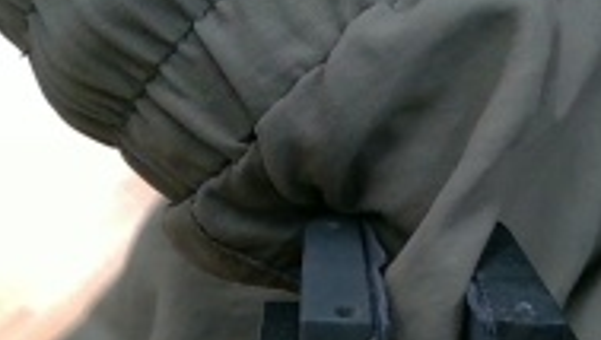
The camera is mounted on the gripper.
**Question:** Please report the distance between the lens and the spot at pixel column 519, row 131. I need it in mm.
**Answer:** 95 mm

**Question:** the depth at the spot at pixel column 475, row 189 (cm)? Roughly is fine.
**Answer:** 9 cm

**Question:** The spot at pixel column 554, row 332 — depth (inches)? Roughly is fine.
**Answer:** 3 in

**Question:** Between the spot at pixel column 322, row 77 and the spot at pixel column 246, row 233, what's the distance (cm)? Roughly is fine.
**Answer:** 3 cm

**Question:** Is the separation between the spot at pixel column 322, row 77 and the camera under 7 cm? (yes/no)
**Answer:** no

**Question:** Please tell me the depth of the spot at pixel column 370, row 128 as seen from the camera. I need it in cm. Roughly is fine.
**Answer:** 10 cm

